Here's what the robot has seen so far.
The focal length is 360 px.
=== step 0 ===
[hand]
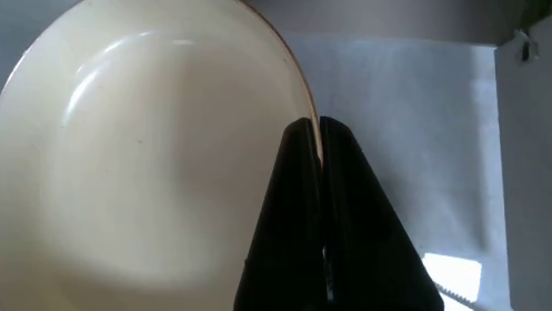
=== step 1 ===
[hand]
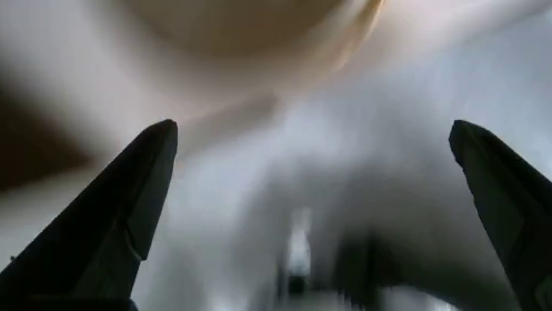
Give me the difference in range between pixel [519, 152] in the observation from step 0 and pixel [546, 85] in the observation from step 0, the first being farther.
Around 7.5 centimetres
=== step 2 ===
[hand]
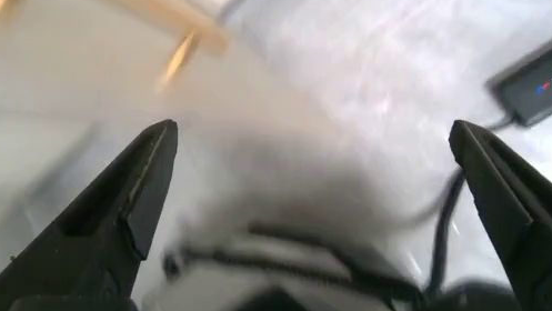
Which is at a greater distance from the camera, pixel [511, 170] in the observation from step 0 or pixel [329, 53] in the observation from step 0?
Pixel [329, 53] in the observation from step 0
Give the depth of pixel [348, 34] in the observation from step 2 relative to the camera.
Around 76.0 centimetres
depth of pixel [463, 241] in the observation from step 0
Around 68.8 centimetres
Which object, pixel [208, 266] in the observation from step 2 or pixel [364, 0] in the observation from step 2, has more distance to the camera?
Pixel [364, 0] in the observation from step 2
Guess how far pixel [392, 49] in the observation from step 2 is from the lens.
Around 73.0 centimetres
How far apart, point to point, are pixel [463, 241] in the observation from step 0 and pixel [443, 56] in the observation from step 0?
Around 35.4 centimetres
